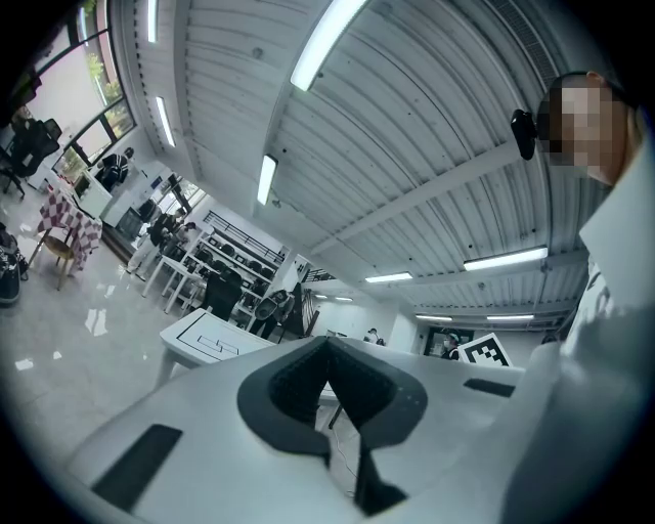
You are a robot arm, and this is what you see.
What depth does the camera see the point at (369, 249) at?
332.1 centimeters.
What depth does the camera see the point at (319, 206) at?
281.4 centimeters.
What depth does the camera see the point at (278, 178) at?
254.8 centimeters.
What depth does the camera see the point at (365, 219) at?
251.3 centimeters.
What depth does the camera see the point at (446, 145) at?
110.7 centimeters.
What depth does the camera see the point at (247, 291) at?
322.9 centimeters.
